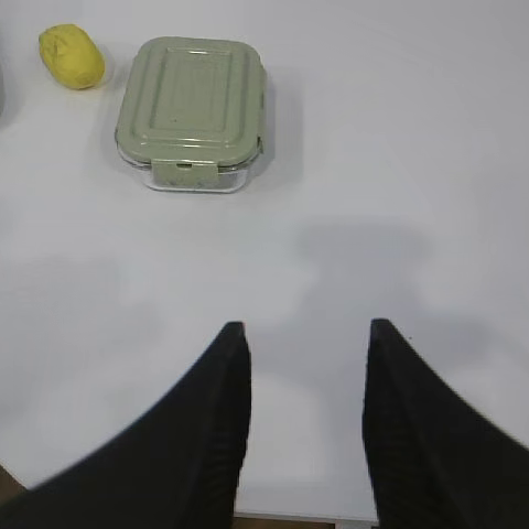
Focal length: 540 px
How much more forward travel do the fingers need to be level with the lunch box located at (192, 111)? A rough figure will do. 12 in
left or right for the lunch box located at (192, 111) left
